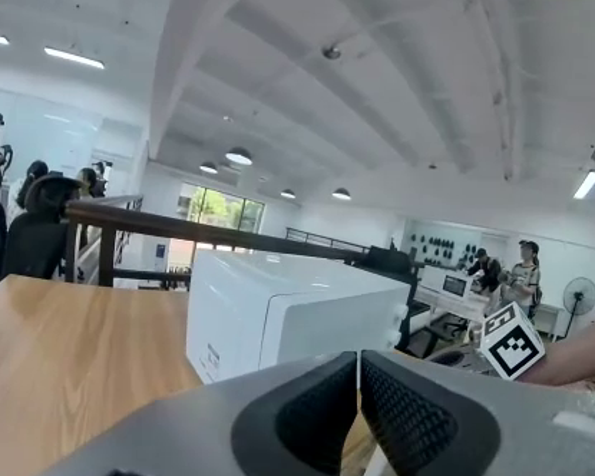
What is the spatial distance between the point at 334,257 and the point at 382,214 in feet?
12.791

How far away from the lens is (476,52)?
4.728 feet

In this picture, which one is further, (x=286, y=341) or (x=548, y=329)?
(x=548, y=329)

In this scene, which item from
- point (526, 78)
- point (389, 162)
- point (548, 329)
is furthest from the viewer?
point (389, 162)

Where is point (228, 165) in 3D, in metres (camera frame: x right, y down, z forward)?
(-2.045, -2.067, 6.300)

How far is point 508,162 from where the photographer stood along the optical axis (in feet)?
8.882

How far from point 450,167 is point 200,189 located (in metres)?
6.911

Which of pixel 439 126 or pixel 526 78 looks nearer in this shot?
pixel 526 78

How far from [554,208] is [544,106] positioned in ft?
8.935

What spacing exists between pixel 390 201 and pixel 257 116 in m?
3.680

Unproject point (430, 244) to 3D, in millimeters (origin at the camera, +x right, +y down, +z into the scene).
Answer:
(3086, 150, 4404)

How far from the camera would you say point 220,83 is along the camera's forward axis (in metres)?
3.743

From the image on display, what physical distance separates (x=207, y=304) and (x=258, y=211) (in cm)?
595.2

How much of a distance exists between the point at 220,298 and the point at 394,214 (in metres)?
5.087

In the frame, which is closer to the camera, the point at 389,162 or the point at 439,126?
the point at 439,126

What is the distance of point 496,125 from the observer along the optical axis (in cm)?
226.9

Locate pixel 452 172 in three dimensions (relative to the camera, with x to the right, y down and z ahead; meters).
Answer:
(3.580, -1.624, 4.139)

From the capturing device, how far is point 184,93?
4.260m

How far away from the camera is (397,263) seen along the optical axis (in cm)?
158.2

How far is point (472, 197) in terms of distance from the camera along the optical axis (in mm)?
3804

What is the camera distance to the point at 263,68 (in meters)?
3.147

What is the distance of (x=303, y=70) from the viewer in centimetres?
298.9

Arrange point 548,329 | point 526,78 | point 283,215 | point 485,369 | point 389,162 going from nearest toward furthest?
point 485,369 → point 526,78 → point 548,329 → point 389,162 → point 283,215
